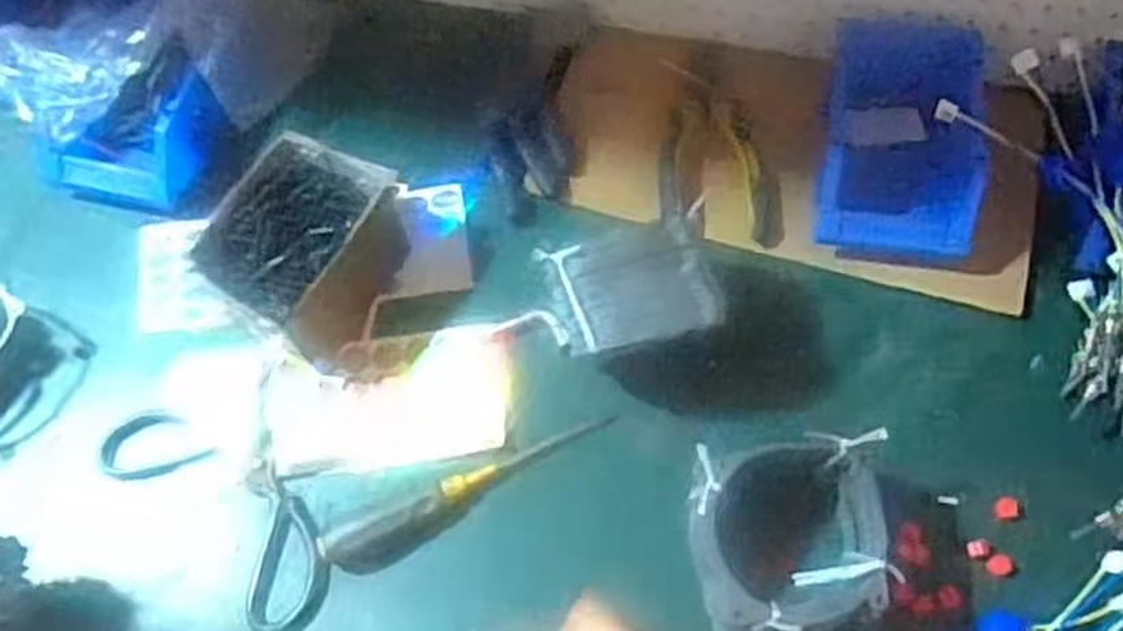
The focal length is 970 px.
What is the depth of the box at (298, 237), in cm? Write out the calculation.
Edge pixels: (379, 165), (259, 316)
Real size parallel to the image plane ~ 14.9 cm
Size in pixels = sqrt((379 - 259)**2 + (316 - 165)**2) = 193 px
Depth = focal length * real size / size in pixels = 970 * 14.9 / 193 = 74.9 cm
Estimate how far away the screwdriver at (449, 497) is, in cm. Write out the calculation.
Edge pixels: (326, 562), (616, 420)
Real size parallel to the image plane ~ 23.2 cm
Size in pixels = sqrt((616 - 326)**2 + (562 - 420)**2) = 323 px
Depth = focal length * real size / size in pixels = 970 * 23.2 / 323 = 69.7 cm
